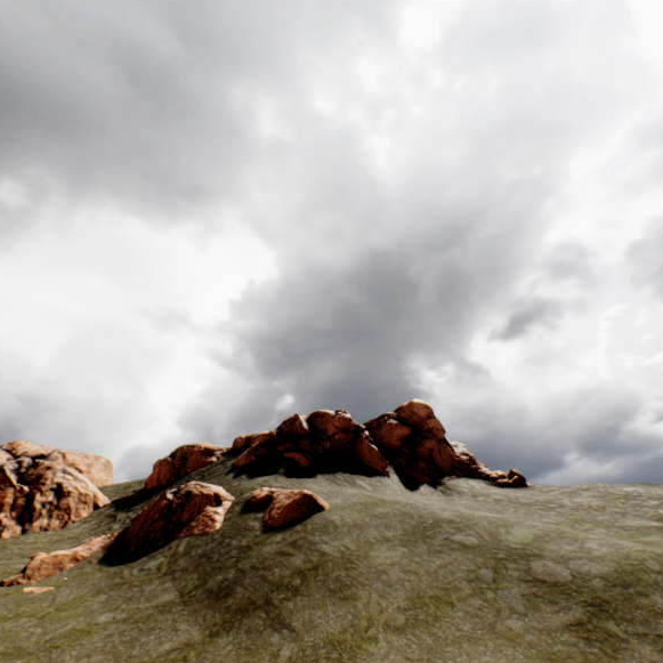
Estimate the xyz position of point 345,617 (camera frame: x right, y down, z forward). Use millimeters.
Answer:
(395, 8432, 10250)

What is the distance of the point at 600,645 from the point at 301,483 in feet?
51.9

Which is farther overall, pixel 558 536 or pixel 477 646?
pixel 558 536

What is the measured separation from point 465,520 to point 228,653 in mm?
11457

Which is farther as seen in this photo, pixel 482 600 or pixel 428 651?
pixel 482 600

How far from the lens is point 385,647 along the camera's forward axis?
9.19 meters

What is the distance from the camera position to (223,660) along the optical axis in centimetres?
919

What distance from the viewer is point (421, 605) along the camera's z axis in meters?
10.9

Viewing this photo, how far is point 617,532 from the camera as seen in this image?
19017mm

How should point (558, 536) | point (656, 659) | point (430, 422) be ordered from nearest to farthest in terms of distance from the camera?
point (656, 659) → point (558, 536) → point (430, 422)

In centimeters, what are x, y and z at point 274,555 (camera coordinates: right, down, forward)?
(-222, 892, 1390)

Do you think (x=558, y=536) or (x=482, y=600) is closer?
(x=482, y=600)

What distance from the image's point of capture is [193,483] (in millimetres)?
21393

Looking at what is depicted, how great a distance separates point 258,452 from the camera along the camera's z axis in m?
27.5

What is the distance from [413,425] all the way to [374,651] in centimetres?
2804

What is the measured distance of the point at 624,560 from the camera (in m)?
12.6

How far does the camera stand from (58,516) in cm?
2651

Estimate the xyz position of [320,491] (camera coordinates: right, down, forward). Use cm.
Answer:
(-66, 959, 2086)

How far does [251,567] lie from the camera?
13.4m

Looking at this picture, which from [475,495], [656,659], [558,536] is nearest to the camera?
[656,659]

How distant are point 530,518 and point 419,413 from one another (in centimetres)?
1563

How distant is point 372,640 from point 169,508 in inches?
568

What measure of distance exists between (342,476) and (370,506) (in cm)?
639
